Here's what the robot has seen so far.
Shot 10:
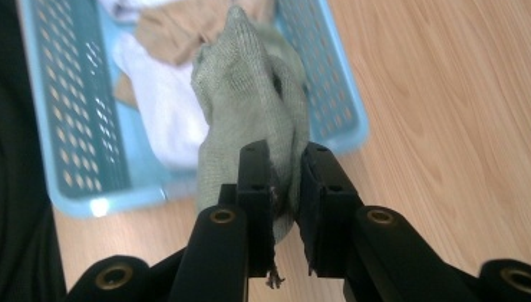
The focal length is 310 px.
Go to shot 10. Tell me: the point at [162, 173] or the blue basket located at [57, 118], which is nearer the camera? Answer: The blue basket located at [57, 118].
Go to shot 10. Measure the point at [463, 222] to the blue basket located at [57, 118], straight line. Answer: Straight line: 14.2in.
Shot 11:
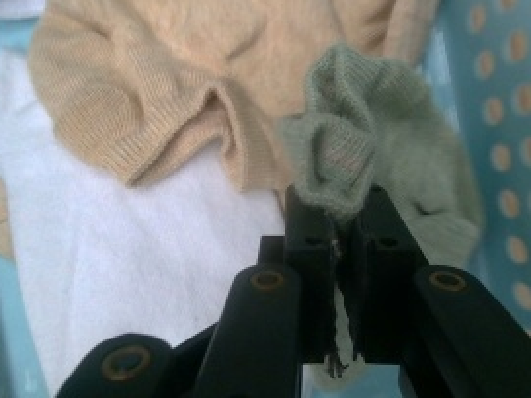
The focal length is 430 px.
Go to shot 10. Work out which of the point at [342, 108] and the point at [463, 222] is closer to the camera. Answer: The point at [342, 108] is closest.
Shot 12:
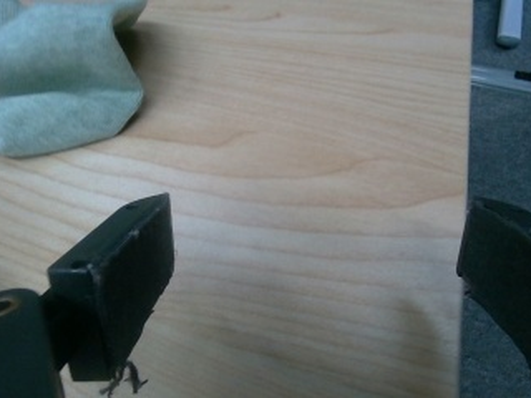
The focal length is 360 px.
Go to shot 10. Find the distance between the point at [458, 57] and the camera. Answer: 13.9in, roughly.
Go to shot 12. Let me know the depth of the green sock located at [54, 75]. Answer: Around 6.1in.
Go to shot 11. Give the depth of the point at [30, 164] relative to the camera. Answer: I'd say 5.2in.
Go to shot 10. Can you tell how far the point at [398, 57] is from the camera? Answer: Approximately 13.3in.
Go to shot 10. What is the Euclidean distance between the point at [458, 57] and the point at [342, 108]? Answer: Best guess: 8.0in.
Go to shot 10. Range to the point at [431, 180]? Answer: About 12.4in.
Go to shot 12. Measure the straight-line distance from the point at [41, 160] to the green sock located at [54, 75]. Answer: Somewhere around 1.4in.
